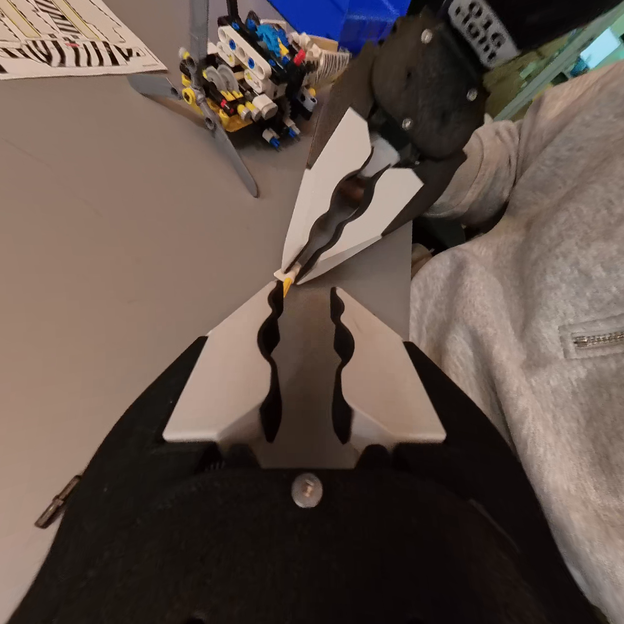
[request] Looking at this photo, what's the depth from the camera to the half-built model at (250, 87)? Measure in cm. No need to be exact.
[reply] 19 centimetres
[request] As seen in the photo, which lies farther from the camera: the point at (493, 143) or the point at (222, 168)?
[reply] The point at (493, 143)
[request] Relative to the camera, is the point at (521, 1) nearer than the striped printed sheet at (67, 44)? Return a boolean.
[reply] True
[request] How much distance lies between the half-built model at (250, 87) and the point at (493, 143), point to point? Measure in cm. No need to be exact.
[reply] 26 centimetres
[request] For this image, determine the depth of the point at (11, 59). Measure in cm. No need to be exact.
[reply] 16 centimetres
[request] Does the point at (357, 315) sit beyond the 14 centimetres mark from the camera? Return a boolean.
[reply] False
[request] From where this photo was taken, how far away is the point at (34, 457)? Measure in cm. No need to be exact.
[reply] 10 centimetres
